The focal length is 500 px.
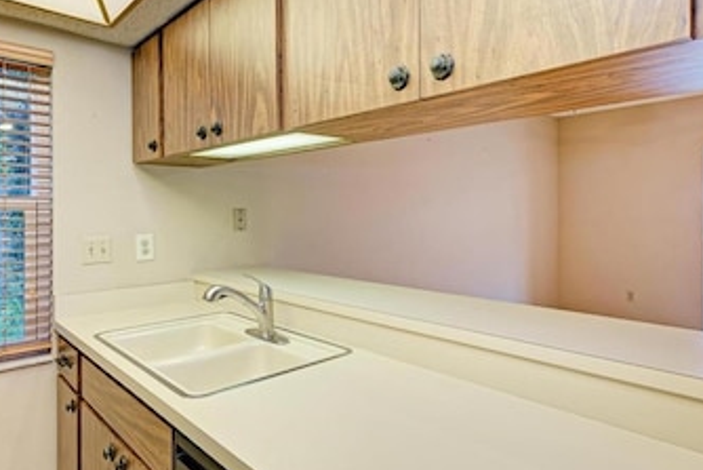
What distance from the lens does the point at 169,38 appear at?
1750 mm

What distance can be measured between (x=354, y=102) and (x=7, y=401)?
1.76m

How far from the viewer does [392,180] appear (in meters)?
3.08

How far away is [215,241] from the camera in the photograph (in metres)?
2.35

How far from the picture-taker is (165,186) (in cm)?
218

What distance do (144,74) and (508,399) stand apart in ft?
5.78

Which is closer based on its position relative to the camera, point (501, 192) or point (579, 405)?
point (579, 405)

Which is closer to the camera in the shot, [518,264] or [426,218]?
[426,218]

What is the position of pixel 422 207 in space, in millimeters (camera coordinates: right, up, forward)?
(457, 195, 3297)

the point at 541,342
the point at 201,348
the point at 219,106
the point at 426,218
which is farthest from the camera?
the point at 426,218

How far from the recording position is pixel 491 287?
4138 millimetres

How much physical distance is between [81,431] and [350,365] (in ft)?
3.30

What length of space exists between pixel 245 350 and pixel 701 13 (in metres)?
1.44

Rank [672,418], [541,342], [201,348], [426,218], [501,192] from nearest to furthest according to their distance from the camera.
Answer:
[672,418], [541,342], [201,348], [426,218], [501,192]

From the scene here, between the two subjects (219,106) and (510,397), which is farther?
(219,106)

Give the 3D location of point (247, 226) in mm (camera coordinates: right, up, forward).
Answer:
(-521, 52, 2449)

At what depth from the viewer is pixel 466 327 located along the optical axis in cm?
127

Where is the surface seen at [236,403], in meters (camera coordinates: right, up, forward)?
(-0.25, -0.36, 1.11)

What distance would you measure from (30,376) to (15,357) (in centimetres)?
10

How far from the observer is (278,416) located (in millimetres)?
1051

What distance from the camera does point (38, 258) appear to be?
6.18ft

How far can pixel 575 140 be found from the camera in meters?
5.30

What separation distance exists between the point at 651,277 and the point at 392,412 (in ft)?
15.5
